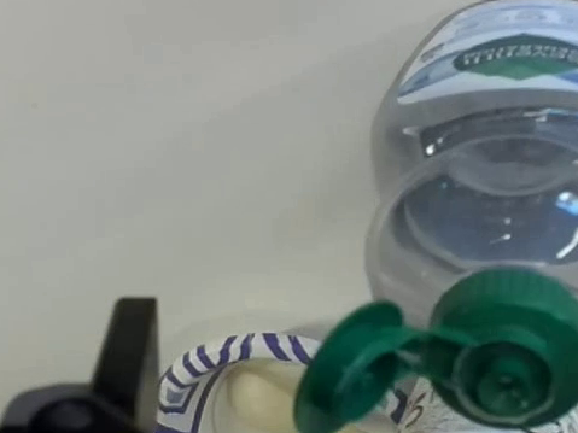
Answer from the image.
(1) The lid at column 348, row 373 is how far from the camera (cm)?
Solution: Maybe 15.2 centimetres.
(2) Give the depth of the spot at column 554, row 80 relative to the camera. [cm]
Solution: Maybe 23.1 centimetres.
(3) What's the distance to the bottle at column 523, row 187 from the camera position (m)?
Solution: It's 0.187 metres away.
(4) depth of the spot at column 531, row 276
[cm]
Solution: 16.0 centimetres or so.
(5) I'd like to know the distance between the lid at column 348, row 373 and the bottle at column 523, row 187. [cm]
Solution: Best guess: 6.2 centimetres.
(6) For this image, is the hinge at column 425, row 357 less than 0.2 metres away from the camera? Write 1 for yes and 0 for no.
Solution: 1
